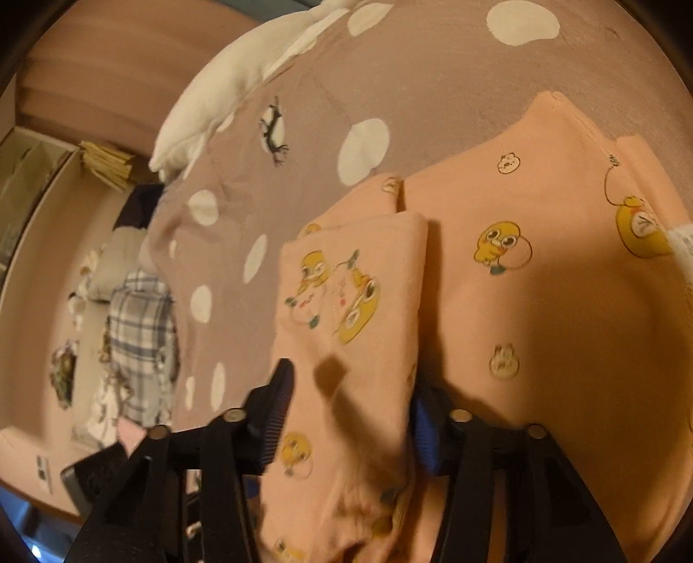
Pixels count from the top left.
Is it the surface at (412,389) or the surface at (316,71) that's closer to the camera? The surface at (412,389)
Is it the surface at (167,350) or the surface at (153,173) that's closer to the camera? The surface at (167,350)
Is it the surface at (164,438) or the surface at (512,383) that's closer to the camera? The surface at (164,438)
How distant is the surface at (167,350) from the surface at (542,146) (inches)? Roughly 34.4 in
please estimate depth for the surface at (542,146)
Give it in inches. Roughly 3.5 in
how far is the surface at (153,173) from the surface at (512,383) in real life
Give it in inches. Roughly 70.0 in
